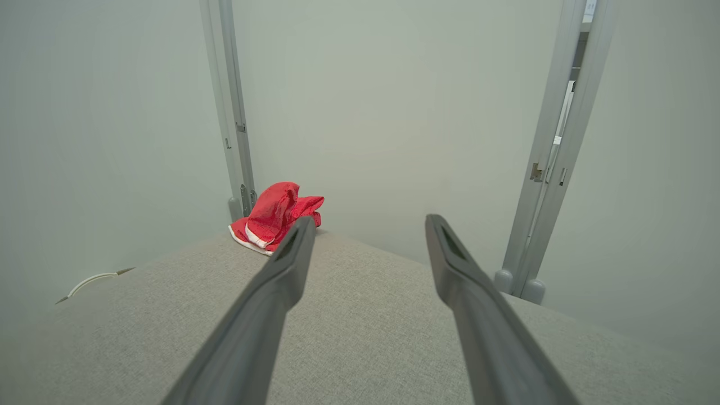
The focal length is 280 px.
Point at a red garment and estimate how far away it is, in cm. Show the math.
Location: (261, 229)
Opposite edges: (235, 239), (312, 196)
Apparent size = √((312 - 235)² + (239 - 196)²) = 88 px
True size ≈ 16.1 cm
Depth = focal length × true size / apparent size = 280 × 16.1 / 88 = 51.2 cm
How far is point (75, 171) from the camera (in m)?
0.68
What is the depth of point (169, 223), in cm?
88.9
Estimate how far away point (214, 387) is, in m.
0.05
